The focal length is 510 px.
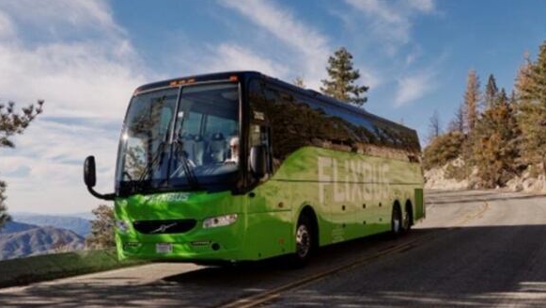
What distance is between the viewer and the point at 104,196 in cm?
924

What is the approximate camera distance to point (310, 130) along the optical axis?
10964 mm

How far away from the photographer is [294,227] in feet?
32.1

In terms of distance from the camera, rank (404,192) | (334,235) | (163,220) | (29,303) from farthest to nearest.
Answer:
1. (404,192)
2. (334,235)
3. (163,220)
4. (29,303)

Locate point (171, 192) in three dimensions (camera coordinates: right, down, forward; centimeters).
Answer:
(-168, 64, 845)

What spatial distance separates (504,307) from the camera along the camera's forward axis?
6.60m

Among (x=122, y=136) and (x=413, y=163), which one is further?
(x=413, y=163)

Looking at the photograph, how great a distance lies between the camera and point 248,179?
841 cm

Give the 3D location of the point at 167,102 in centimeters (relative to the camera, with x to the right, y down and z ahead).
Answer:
(-188, -92, 914)

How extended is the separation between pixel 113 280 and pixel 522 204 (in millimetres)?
31105

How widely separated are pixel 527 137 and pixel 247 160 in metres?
66.5

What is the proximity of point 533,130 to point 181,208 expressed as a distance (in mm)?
64749

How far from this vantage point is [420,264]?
10.2 meters

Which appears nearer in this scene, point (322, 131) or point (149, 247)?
point (149, 247)

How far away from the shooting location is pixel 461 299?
6.99m

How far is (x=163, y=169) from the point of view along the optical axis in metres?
8.66

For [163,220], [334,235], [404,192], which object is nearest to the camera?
[163,220]

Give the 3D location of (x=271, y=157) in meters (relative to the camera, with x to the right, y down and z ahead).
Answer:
(-0.04, 0.07, 9.21)

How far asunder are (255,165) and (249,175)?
0.54 metres

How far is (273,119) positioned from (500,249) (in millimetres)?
6715

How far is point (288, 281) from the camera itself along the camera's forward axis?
860cm

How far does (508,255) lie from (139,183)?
798 cm

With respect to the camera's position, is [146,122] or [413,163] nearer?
[146,122]
